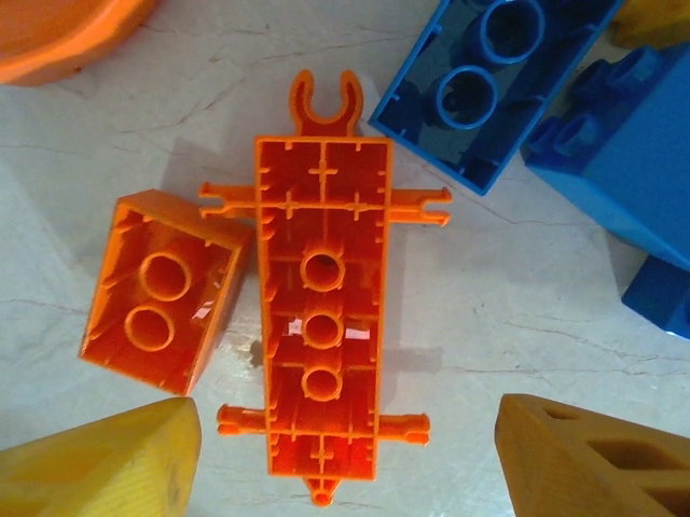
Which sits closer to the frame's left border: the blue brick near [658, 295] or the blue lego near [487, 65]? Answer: the blue lego
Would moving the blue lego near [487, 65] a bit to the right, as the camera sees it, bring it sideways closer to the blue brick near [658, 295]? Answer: yes
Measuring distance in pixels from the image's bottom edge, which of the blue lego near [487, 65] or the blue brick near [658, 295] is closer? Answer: the blue brick
